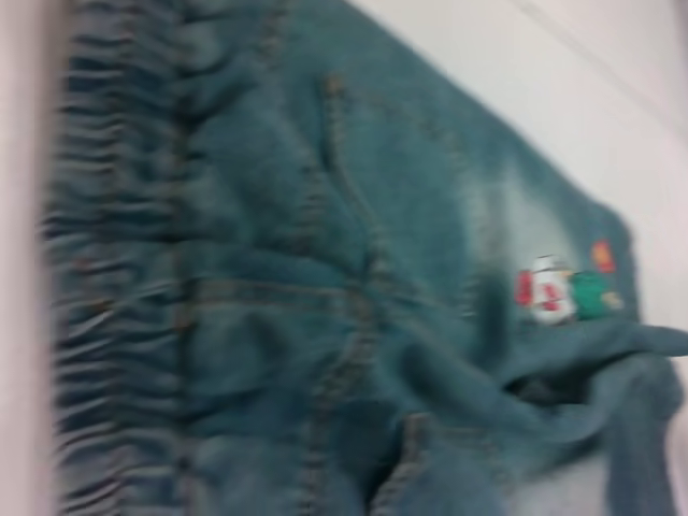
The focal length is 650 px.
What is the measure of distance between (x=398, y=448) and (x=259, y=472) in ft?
0.237

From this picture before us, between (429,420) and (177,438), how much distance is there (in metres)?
0.127

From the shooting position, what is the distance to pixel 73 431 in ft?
0.665

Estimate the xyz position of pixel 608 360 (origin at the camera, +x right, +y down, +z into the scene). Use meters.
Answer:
(0.164, 0.060, 0.397)

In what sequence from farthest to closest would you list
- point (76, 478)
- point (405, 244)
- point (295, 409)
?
point (405, 244) > point (295, 409) > point (76, 478)

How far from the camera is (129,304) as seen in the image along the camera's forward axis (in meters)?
0.222

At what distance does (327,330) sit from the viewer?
272mm

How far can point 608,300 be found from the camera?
0.442 m

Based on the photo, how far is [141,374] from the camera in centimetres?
21.9

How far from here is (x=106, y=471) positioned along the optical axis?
206 millimetres

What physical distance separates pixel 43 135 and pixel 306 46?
0.146 metres

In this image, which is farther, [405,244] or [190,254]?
[405,244]

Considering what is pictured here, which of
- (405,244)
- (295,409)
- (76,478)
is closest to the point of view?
(76,478)

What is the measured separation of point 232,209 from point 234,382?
67 mm

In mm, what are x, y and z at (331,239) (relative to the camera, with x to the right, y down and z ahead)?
(-2, -10, 288)

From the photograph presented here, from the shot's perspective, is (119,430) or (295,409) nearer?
(119,430)

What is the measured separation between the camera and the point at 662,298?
0.630 meters

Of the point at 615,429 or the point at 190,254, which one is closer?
the point at 190,254

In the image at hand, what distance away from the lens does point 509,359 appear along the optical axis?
34.7 cm

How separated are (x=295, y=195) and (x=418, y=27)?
0.666ft

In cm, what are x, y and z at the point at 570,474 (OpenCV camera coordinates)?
(12.9, 11.8, 36.4)

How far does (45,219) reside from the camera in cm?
21.5

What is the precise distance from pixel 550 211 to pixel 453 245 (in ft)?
0.330
